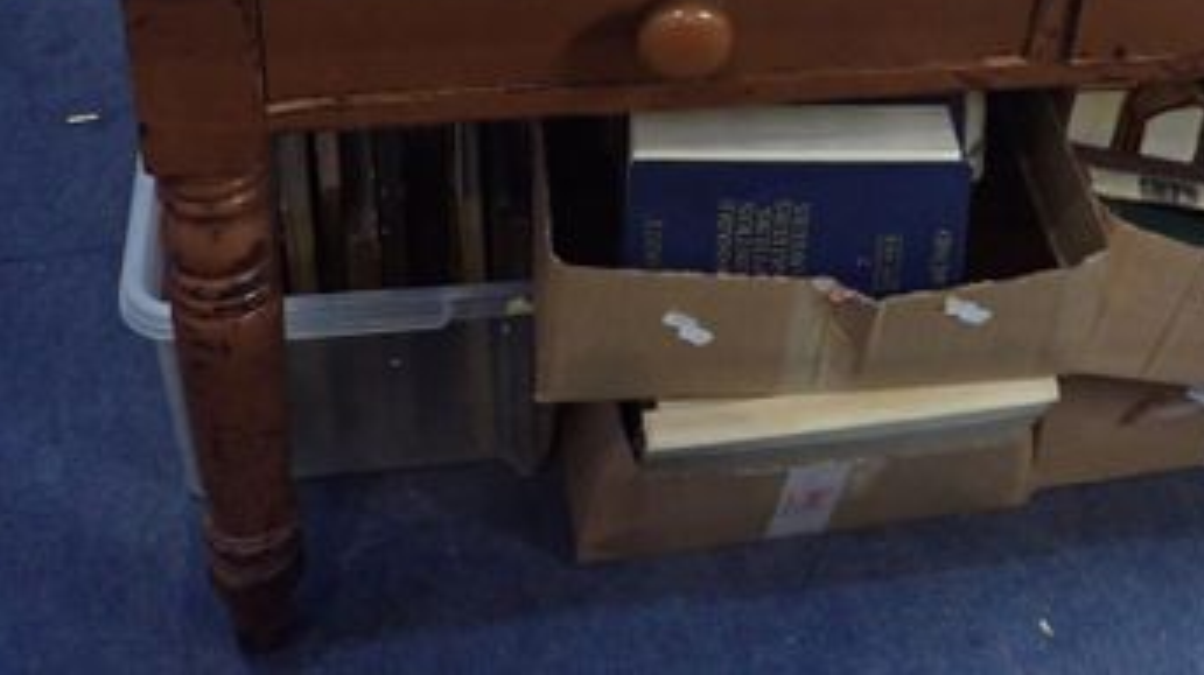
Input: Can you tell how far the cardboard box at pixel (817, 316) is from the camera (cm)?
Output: 212.8 cm
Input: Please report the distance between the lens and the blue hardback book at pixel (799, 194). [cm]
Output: 209.5 cm
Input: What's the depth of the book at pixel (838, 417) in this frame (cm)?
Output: 219.0 cm
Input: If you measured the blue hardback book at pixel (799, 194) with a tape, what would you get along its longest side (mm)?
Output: 265 mm
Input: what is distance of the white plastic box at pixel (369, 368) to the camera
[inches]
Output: 91.3 in
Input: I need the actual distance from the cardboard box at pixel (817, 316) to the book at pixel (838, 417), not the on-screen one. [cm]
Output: 10.9 cm
